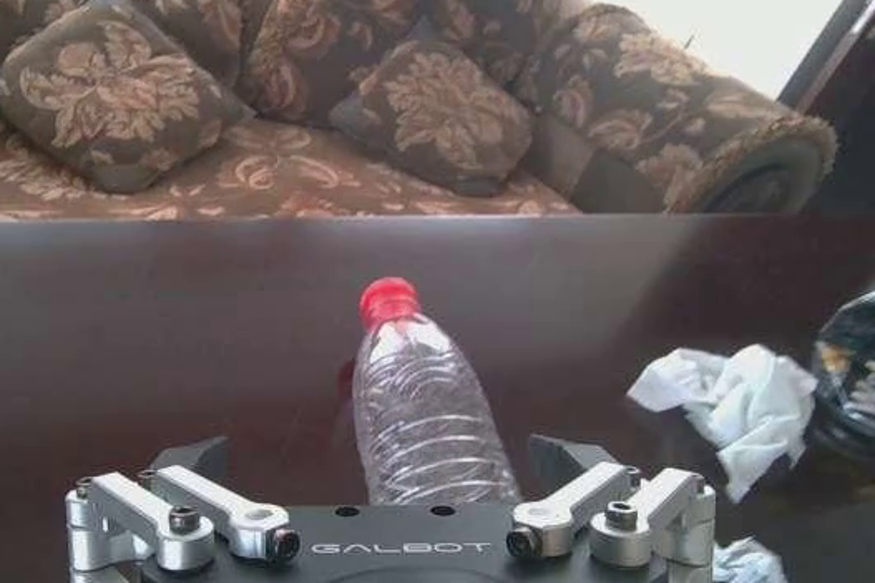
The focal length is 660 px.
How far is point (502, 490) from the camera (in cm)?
23.0
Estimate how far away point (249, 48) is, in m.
1.346
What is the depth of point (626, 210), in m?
1.267
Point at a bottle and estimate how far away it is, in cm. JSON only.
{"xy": [430, 447], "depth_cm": 24.1}
